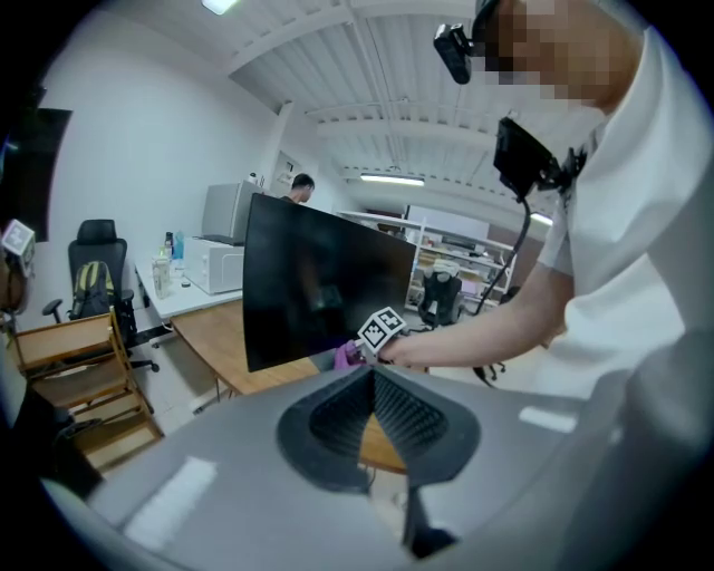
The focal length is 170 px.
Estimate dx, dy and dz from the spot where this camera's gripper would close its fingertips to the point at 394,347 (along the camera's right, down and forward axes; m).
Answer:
(0.072, 0.094, 0.270)

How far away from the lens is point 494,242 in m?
2.430

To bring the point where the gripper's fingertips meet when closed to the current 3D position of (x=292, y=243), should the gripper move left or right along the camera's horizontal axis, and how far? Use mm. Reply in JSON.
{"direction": "left", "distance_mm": 140}

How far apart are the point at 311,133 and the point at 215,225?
1.819 m

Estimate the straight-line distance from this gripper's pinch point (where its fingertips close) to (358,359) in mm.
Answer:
358

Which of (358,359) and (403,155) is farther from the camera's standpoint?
(403,155)

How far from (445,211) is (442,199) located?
0.274 meters

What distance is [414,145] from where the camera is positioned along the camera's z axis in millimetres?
1957

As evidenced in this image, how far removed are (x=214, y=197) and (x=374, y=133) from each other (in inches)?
74.85

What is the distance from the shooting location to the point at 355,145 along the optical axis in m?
2.254

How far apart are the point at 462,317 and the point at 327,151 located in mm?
3972

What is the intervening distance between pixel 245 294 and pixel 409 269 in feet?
1.816

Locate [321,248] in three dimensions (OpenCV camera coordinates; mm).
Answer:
(-85, -81, 361)

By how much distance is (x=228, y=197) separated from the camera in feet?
3.468

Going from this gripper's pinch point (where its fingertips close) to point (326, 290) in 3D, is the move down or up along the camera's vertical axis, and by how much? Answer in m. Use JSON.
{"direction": "up", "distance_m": 0.040}

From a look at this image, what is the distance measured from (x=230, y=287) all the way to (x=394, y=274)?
32.48 inches

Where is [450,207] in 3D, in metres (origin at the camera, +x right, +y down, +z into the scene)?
(1.762, -1.519, 2.941)

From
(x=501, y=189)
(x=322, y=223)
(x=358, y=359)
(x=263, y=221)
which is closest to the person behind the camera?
(x=263, y=221)

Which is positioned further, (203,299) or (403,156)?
(403,156)

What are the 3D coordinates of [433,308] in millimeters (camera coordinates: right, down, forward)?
(859, 277, 1896)

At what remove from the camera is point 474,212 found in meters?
2.804

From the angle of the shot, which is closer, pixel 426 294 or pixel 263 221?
pixel 263 221

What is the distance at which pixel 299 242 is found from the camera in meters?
0.322

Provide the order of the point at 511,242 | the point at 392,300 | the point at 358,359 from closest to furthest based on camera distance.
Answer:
the point at 358,359 < the point at 392,300 < the point at 511,242

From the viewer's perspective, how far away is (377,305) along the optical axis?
54.6 centimetres

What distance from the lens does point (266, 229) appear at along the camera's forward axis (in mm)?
269

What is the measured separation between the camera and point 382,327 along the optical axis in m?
0.377
